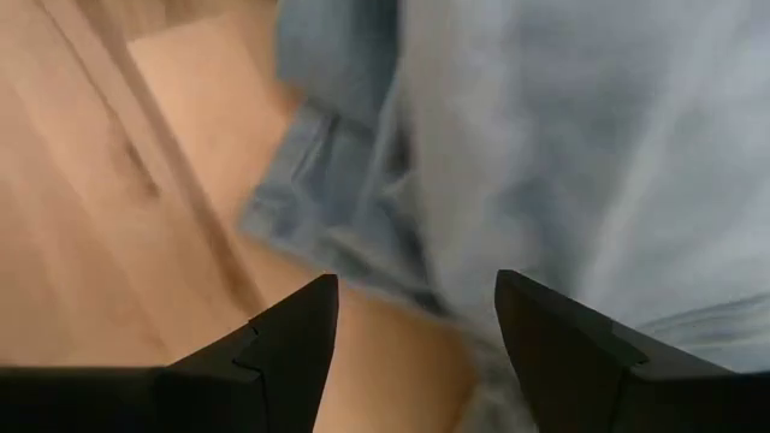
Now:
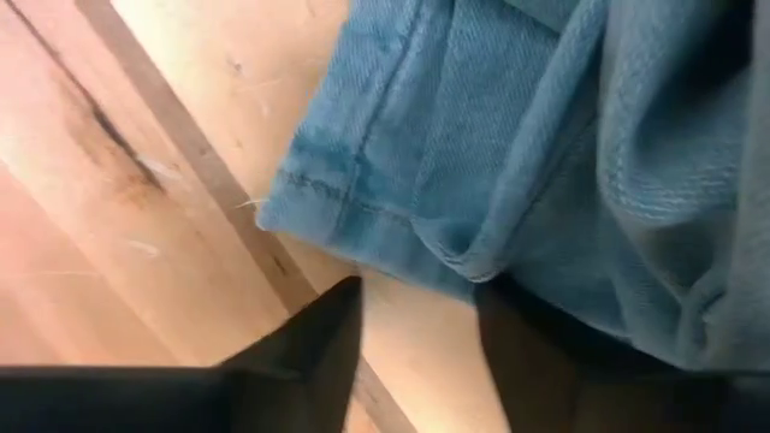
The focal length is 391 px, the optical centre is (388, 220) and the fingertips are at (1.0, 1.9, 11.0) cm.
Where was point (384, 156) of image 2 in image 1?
[302, 192]
